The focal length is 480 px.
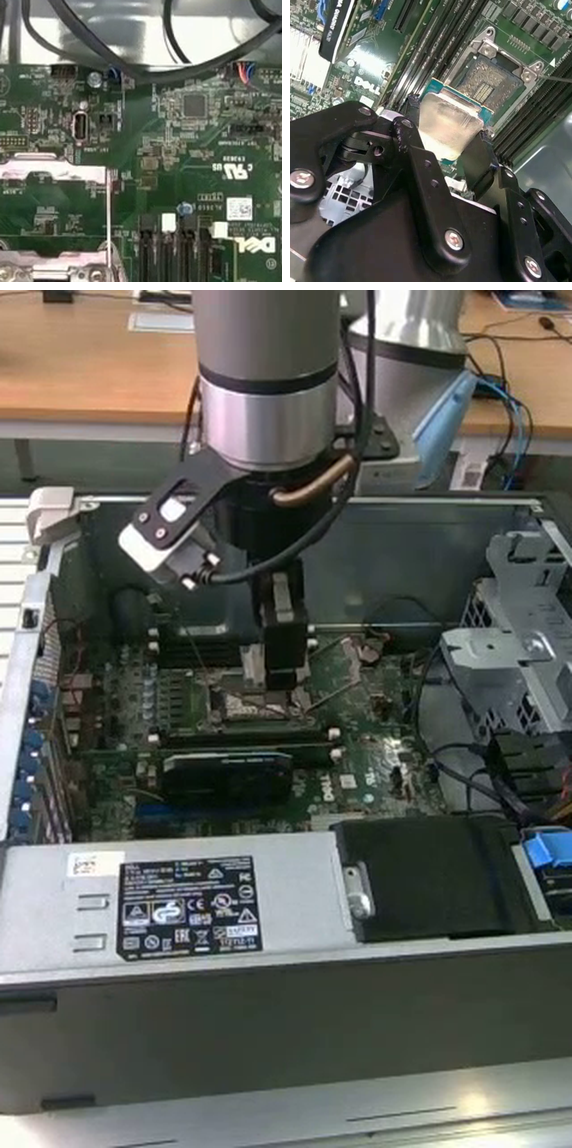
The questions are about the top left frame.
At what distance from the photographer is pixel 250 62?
0.236 metres

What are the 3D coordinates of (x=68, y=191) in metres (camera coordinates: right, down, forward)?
(-0.037, 0.026, 0.241)

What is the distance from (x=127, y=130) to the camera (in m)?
0.247

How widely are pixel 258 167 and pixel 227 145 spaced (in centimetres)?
1.9

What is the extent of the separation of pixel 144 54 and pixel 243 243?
11.4 cm

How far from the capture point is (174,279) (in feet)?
0.766

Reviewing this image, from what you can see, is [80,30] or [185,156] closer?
[80,30]

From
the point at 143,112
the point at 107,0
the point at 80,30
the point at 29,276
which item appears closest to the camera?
the point at 80,30

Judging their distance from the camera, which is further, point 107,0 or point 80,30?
point 107,0

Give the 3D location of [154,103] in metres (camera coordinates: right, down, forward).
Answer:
(0.007, -0.019, 0.250)

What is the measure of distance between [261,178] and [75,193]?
9.5cm

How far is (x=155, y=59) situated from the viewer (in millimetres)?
267

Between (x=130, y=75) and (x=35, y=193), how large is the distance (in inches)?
3.01

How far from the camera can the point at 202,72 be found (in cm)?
24.5

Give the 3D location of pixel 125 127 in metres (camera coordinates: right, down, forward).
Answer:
(-0.008, -0.007, 0.247)

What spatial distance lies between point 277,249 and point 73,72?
137mm

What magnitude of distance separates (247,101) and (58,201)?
11.0 centimetres

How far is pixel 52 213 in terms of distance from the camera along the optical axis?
23.9 cm

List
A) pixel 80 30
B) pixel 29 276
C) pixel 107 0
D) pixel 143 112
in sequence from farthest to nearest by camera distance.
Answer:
pixel 107 0
pixel 143 112
pixel 29 276
pixel 80 30

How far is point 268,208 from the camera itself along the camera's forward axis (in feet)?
0.800

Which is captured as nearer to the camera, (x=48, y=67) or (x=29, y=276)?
(x=29, y=276)

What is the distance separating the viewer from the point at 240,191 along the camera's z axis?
245 millimetres

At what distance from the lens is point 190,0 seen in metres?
0.273
